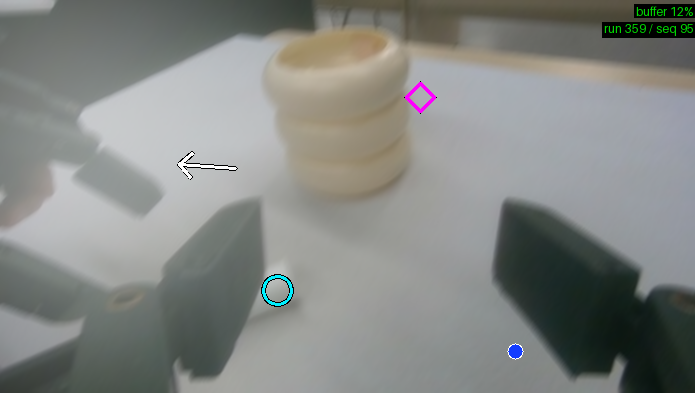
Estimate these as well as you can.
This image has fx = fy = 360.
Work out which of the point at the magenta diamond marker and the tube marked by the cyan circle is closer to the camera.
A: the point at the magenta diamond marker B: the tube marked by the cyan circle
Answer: B
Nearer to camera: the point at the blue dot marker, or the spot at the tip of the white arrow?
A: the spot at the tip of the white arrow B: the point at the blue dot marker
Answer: B
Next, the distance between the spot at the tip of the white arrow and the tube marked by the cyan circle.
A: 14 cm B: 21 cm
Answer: B
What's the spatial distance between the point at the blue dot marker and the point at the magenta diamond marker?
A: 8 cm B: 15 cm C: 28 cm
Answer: C
